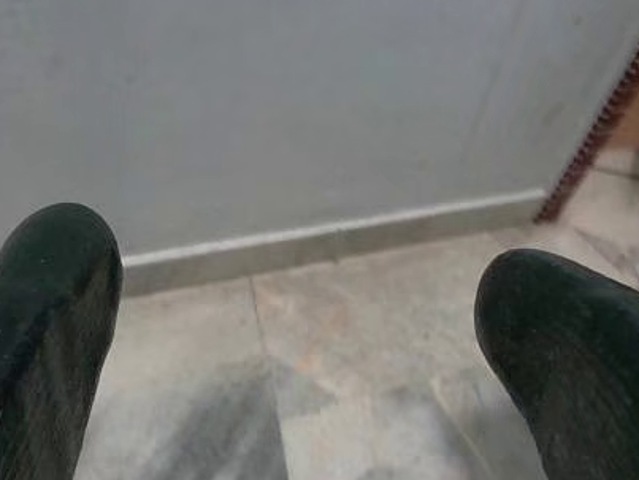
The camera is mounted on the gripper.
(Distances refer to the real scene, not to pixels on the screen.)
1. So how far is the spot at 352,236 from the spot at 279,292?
The Euclidean distance from the spot at 352,236 to the spot at 279,292 measures 18.1 centimetres.
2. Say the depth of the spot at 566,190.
Measured from the camera, the spot at 566,190 is 141.9 centimetres away.
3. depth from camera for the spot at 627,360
The estimated depth of the spot at 627,360 from the camera is 7.4 centimetres.
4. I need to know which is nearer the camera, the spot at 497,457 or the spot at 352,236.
Comparing how far the spot at 497,457 and the spot at 352,236 are from the camera, the nearer is the spot at 497,457.
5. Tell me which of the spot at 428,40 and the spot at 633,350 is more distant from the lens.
Between the spot at 428,40 and the spot at 633,350, the object deeper in the scene is the spot at 428,40.
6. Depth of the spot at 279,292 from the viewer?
The distance from the camera to the spot at 279,292 is 117.2 centimetres.
